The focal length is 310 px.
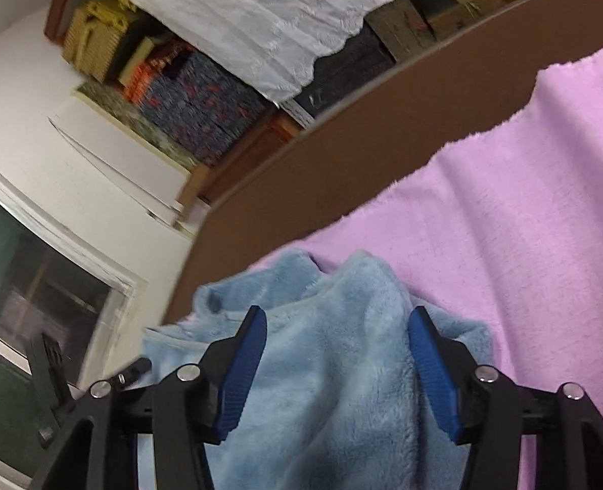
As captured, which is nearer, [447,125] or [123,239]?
[447,125]

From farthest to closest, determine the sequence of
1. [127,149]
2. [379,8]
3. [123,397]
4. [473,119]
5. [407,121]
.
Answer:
1. [127,149]
2. [379,8]
3. [407,121]
4. [473,119]
5. [123,397]

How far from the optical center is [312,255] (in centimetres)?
26.3

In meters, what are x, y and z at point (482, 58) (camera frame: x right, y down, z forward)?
(0.174, -0.185, 0.227)

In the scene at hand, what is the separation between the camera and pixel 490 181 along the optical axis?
0.542 ft

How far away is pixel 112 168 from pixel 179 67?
54.1 centimetres

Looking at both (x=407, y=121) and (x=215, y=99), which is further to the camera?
(x=215, y=99)

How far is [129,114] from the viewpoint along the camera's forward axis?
127.0 centimetres

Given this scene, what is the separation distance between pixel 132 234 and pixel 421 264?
4.361 feet

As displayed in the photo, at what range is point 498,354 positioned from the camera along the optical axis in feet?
0.380

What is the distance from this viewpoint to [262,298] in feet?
0.867

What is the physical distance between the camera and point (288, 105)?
1086 millimetres

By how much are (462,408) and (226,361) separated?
0.215ft

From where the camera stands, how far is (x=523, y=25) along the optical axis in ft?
0.652

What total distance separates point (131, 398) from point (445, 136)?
0.261 m

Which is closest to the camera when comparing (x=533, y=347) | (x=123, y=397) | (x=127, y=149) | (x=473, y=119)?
(x=123, y=397)

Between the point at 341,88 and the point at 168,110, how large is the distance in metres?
0.820

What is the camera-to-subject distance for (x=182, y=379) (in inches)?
2.90

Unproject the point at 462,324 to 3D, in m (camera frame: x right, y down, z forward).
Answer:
(0.072, 0.037, 0.125)

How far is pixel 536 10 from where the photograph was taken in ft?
0.622

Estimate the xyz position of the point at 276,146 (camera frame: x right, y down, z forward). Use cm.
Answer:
(-10.2, -37.4, 114.8)

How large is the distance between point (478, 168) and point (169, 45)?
1603 mm
